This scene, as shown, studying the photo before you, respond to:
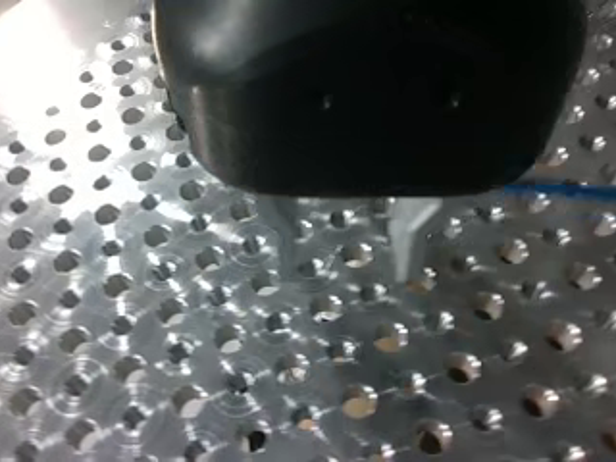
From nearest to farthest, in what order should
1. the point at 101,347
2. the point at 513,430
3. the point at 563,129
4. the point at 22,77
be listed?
the point at 513,430 → the point at 101,347 → the point at 563,129 → the point at 22,77

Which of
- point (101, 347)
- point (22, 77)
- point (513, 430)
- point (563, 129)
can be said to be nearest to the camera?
point (513, 430)

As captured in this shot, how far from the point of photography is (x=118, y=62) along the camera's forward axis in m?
0.23

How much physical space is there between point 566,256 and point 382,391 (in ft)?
0.22

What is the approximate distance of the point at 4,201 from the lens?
194 millimetres

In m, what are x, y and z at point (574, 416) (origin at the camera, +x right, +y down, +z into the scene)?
(0.064, 0.045, 0.141)

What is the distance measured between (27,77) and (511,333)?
19.9 cm

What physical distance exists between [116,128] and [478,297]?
137mm

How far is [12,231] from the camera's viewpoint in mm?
186

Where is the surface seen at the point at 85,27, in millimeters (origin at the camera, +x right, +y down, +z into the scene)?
(-92, -84, 245)

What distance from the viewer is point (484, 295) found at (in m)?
0.16

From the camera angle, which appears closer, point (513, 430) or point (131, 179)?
point (513, 430)

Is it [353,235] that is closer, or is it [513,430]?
[513,430]

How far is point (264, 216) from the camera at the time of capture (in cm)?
18.2

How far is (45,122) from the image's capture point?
214 mm

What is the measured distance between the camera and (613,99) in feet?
0.65

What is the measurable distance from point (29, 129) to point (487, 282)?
0.17 metres

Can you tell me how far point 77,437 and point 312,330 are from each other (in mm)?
66

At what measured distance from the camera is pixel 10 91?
226mm

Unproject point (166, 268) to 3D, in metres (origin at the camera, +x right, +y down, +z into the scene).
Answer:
(-0.042, 0.011, 0.174)

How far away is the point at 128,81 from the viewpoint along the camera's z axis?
0.735ft

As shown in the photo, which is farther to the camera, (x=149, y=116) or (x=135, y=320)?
(x=149, y=116)

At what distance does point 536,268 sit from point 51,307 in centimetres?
13.9
